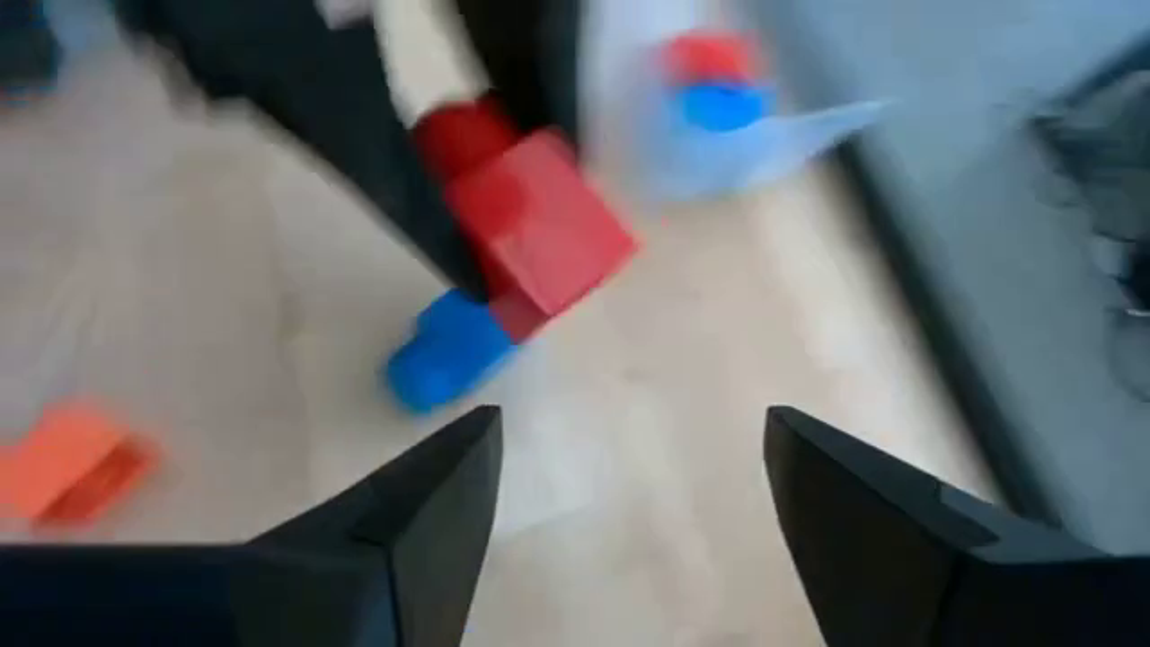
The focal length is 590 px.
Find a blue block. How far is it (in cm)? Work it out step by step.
Location: (457, 349)
Endpoints: (416, 321), (472, 387)
Apparent size = √((472 − 416)² + (387 − 321)²) = 87 px
True size ≈ 3.2 cm
Distance from the camera = focal length × true size ÷ apparent size = 590 × 3.2 ÷ 87 = 21.7 cm
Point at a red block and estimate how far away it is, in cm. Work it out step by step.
Location: (545, 230)
Endpoints: (443, 108), (579, 298)
Apparent size = √((579 − 443)² + (298 − 108)²) = 234 px
True size ≈ 5.7 cm
Distance from the camera = focal length × true size ÷ apparent size = 590 × 5.7 ÷ 234 = 14.4 cm
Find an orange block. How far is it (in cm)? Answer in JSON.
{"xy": [78, 464], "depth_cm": 16.6}
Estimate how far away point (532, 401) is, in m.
0.242
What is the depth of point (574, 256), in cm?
13.7
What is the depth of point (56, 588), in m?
0.036
